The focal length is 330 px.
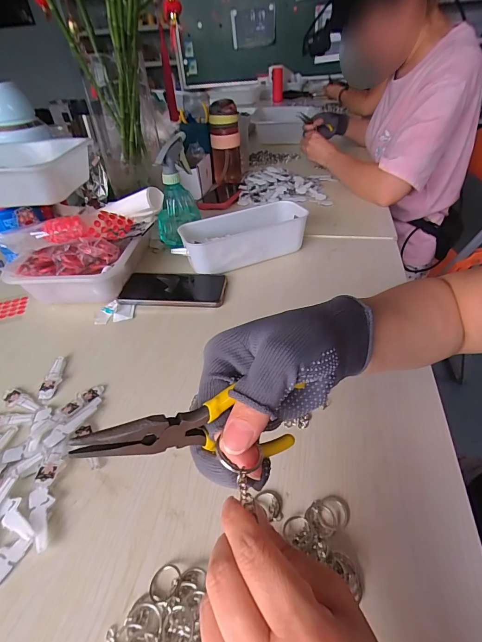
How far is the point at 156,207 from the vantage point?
0.590m

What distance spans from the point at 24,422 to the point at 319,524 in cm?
32.0

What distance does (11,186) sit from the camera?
20.05 inches

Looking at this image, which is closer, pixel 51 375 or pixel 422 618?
pixel 422 618

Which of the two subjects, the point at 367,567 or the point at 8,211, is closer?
the point at 367,567

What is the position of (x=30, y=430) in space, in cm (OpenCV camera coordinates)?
(-22.3, 11.6, 35.4)

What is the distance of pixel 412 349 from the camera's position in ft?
0.946

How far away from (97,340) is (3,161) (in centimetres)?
42.7

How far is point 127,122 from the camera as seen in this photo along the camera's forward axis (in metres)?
0.633

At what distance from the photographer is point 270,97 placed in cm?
223.9

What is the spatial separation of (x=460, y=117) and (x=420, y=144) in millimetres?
117

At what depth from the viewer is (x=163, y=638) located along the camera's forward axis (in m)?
0.224

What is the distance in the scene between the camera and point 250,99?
87.06 inches

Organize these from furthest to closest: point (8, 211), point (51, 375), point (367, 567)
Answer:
point (8, 211) > point (51, 375) > point (367, 567)

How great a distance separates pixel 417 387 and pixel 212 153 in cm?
77.5

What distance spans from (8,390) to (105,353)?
0.115 metres

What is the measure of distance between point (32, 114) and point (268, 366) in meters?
0.843

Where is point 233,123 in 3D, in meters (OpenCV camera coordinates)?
(-0.019, -0.485, 0.820)

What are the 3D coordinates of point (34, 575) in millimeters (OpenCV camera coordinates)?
(-160, 197, 258)

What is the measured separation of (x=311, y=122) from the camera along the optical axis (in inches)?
38.44

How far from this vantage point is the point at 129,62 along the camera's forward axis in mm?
580

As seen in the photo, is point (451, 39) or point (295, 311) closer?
point (295, 311)

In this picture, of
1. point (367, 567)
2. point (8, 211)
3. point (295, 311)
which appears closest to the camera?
point (295, 311)
